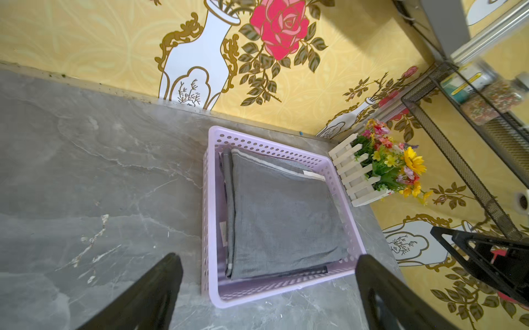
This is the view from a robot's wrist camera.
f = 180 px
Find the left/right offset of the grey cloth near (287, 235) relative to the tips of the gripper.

0.04 m right

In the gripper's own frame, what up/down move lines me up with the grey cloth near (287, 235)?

0.17 m down

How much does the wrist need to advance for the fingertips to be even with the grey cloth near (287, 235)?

0.17 m

